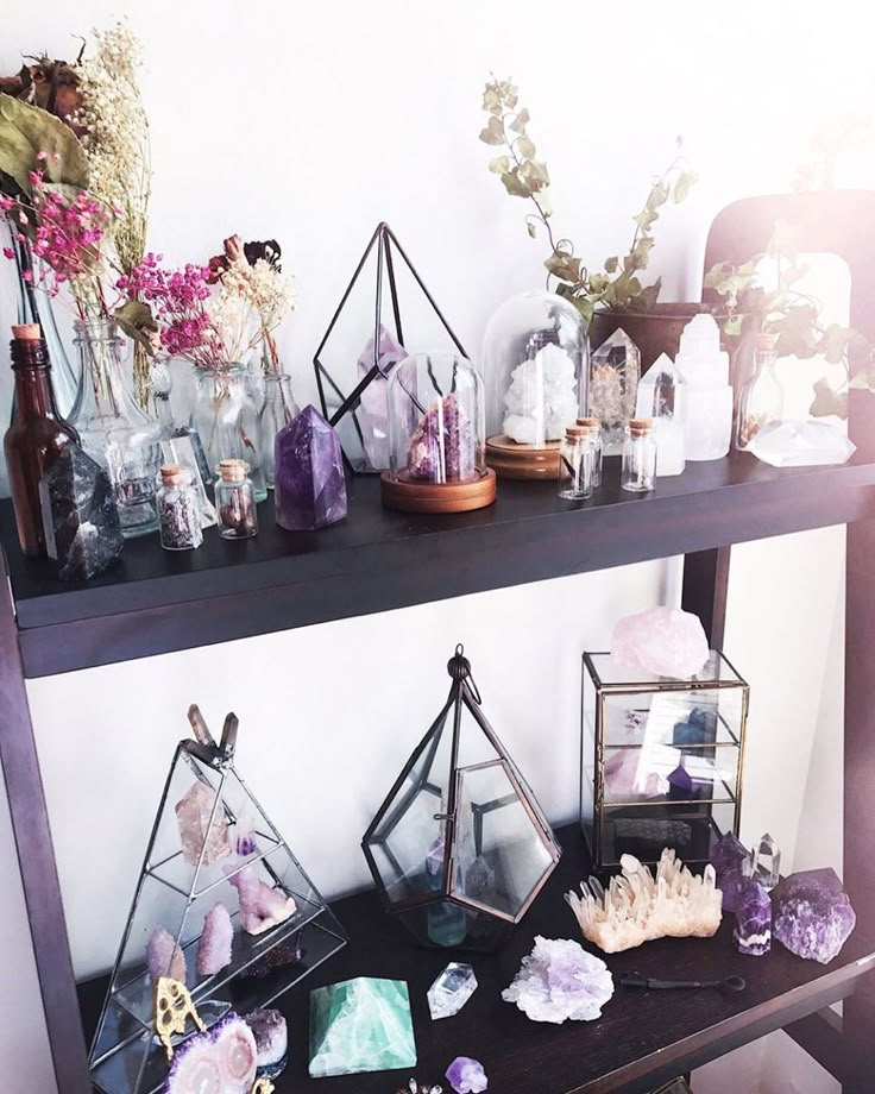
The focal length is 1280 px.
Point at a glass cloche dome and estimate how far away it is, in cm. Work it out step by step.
Position in the image: (533, 383)
Edge pixels: (523, 476), (542, 293)
Size in the image = √((542 − 523)² + (476 − 293)²) = 184 px
Physical size ≈ 14.4 cm
Depth = focal length × physical size ÷ size in the image = 1280 × 14.4 ÷ 184 = 100.2 cm
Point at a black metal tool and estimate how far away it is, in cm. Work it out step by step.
Position in the image: (681, 984)
Edge pixels: (618, 981), (747, 985)
Size in the image = √((747 − 618)² + (985 − 981)²) = 129 px
Physical size ≈ 10.4 cm
Depth = focal length × physical size ÷ size in the image = 1280 × 10.4 ÷ 129 = 103.2 cm
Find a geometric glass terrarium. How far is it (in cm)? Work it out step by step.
Position in the image: (459, 831)
Edge pixels: (459, 646), (459, 948)
Size in the image = 948 − 646 = 302 px
Physical size ≈ 24.8 cm
Depth = focal length × physical size ÷ size in the image = 1280 × 24.8 ÷ 302 = 105.1 cm
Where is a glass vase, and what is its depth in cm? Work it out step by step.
Position in the image: (115, 426)
Edge pixels: (89, 319), (144, 533)
Size in the image = √((144 − 89)² + (533 − 319)²) = 221 px
Physical size ≈ 14.9 cm
Depth = focal length × physical size ÷ size in the image = 1280 × 14.9 ÷ 221 = 86.3 cm
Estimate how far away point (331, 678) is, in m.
1.09
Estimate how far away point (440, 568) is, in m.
0.87
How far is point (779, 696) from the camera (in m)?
1.37
